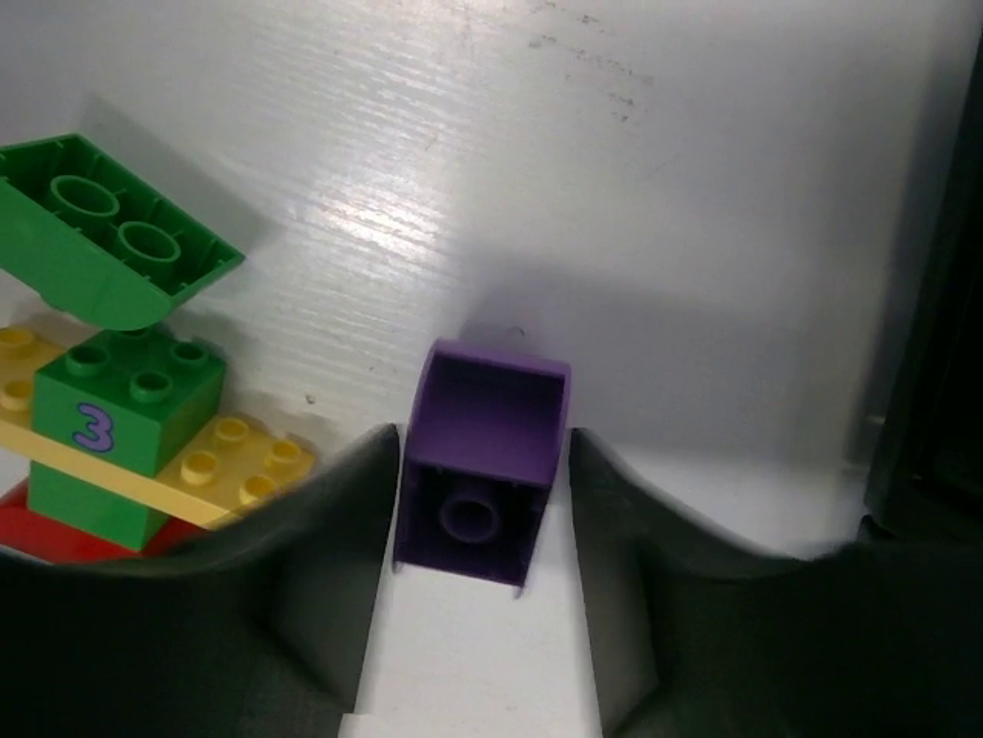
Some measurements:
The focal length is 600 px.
**After turning the image 90 degrees clockwise, is the green brick at pixel column 128, row 395 below or above the purple plastic brick at pixel column 489, row 408?**
above

**If this photo were rotated 90 degrees clockwise, would the green brick at pixel column 128, row 395 be above or below the purple plastic brick at pixel column 489, row 408?**
above

